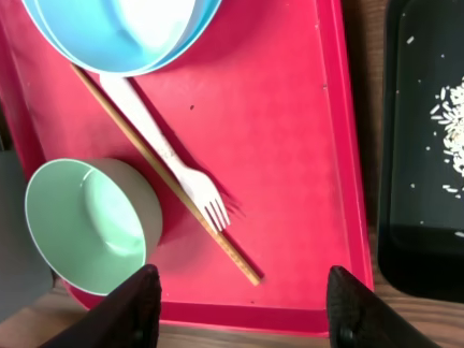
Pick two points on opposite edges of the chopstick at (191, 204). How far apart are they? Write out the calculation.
Physical size ≈ 23.8 cm
Endpoints: (72, 64), (258, 283)
Apparent size = √((258 - 72)² + (283 - 64)²) = 287 px
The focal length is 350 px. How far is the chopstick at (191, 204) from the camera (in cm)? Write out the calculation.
Depth = focal length × physical size / apparent size = 350 × 23.8 / 287 = 29.0 cm
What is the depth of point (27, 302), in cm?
35.5
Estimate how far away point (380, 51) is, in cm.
21.4
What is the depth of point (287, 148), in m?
0.251
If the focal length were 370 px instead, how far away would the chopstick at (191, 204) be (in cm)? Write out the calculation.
Depth = focal length × physical size / apparent size = 370 × 23.8 / 287 = 30.7 cm
